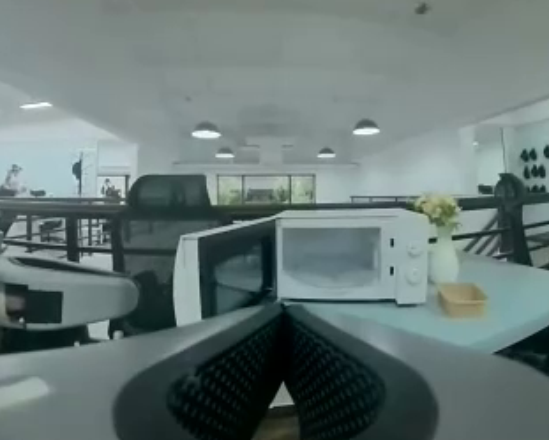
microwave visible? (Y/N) Y
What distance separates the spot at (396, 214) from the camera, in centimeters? The image puts the spot at (396, 214) at a depth of 67.1 centimetres.
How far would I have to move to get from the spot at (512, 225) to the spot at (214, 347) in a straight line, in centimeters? The spot at (512, 225) and the spot at (214, 347) are 127.1 centimetres apart.
